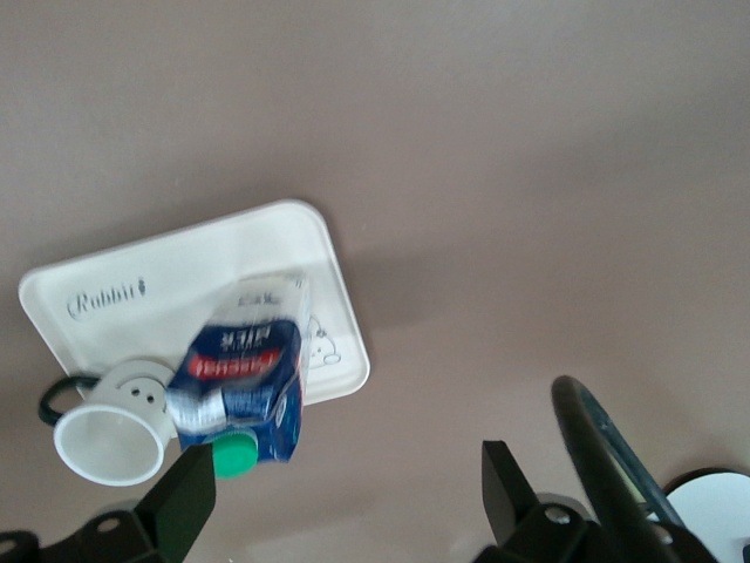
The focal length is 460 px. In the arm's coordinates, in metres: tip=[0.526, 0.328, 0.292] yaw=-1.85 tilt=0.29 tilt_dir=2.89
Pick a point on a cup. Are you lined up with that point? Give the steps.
Cup: at (110, 439)
Going straight down, the gripper lands at: (359, 224)
Offset right in the picture: about -0.257 m
Offset up in the picture: about -0.204 m
Picture right, in the arm's axes = (cos(yaw), sin(yaw)) = (cos(-1.85), sin(-1.85)) = (-0.276, -0.961)
Picture up, in the arm's axes = (-sin(yaw), cos(yaw)) = (0.961, -0.276)
Move = offset right * picture right + offset up * picture up = -0.257 * (-0.276, -0.961) + (-0.204) * (0.961, -0.276) = (-0.125, 0.303) m
Goal = tip + move = (0.526, 0.328) + (-0.125, 0.303) = (0.401, 0.631) m
Length of the move = sqrt((-0.125)^2 + 0.303^2) = 0.328 m
Lined up (within 0.02 m)? 0.328 >= 0.02, so no
